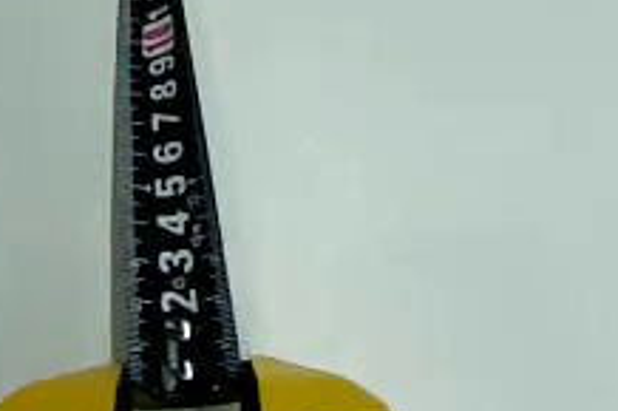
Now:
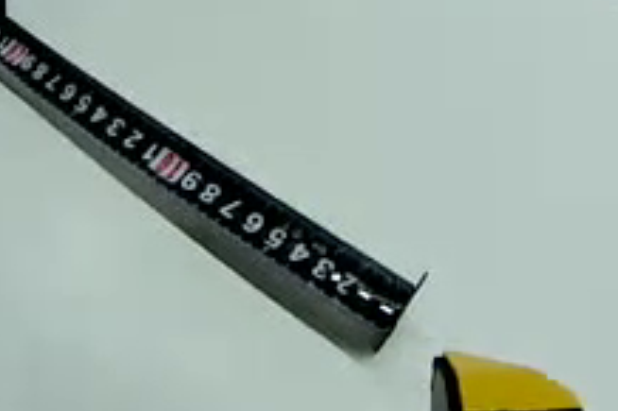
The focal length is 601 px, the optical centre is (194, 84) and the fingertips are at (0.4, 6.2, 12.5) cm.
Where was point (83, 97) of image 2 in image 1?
out of view
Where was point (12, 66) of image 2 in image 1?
out of view
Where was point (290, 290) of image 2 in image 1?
[125, 245]
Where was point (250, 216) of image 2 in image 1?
[172, 143]
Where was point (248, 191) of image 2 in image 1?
[191, 117]
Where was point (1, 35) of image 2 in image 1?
out of view
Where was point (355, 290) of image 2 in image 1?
[178, 312]
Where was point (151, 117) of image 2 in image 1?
out of view
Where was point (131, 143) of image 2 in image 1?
out of view
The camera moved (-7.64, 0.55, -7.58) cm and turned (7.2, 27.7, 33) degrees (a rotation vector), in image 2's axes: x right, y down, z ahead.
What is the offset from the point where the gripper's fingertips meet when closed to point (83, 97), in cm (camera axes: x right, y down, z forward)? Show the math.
Same point in image 1: out of view, so can't triangulate
Depth: about 24.9 cm
Right of the camera = (x - centre x) * depth / focal length = (83 - 194) * 24.9 / 601 = -4.6 cm
Down from the camera = (y - centre y) * depth / focal length = (97 - 84) * 24.9 / 601 = 0.5 cm
From the fingertips = (right, down, depth) - fingertips = (-4.6, 0.5, 24.9) - (0.4, 6.2, 12.5) = (-5.0, -5.7, 12.4) cm
Would the fingertips close on that exact spot? no
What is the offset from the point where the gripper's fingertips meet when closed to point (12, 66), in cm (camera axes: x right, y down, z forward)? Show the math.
Same point in image 1: out of view, so can't triangulate
Depth: about 26.5 cm
Right of the camera: about -8.3 cm
Down from the camera: about -0.8 cm
From the fingertips = (right, down, depth) - fingertips = (-8.3, -0.8, 26.5) - (0.4, 6.2, 12.5) = (-8.7, -7.0, 14.0) cm
Would the fingertips close on that exact spot? no
